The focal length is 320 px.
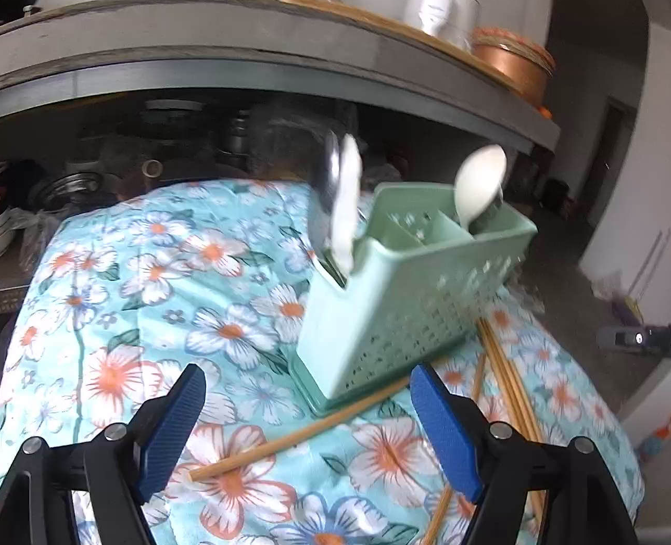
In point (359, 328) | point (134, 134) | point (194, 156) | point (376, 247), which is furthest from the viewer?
point (194, 156)

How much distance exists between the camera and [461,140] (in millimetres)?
685

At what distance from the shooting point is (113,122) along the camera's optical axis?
0.575 metres

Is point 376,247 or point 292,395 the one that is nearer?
point 376,247

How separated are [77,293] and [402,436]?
0.300m

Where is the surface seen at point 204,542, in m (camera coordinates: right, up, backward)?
(-0.066, -0.143, -0.113)

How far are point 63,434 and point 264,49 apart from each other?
0.406 m

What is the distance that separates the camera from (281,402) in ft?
0.674

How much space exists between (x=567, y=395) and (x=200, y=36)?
1.848ft

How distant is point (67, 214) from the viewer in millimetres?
394

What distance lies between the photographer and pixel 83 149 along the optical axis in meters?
0.541

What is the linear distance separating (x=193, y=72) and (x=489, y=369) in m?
0.474

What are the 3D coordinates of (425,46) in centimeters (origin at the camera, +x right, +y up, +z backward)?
(13.8, 33.1, -36.9)

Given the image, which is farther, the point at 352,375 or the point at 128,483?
the point at 352,375

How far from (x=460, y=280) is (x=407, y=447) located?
0.120 meters

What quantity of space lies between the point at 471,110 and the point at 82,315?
61.9 cm

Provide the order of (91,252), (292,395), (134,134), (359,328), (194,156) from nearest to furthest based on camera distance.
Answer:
1. (359,328)
2. (292,395)
3. (91,252)
4. (134,134)
5. (194,156)

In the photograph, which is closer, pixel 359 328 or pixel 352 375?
pixel 359 328

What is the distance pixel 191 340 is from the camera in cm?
21.3

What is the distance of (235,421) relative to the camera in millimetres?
175

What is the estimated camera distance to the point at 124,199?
1.213ft

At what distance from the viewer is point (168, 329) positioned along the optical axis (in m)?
0.214

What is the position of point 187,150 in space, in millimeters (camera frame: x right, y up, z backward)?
(-355, 304, -683)
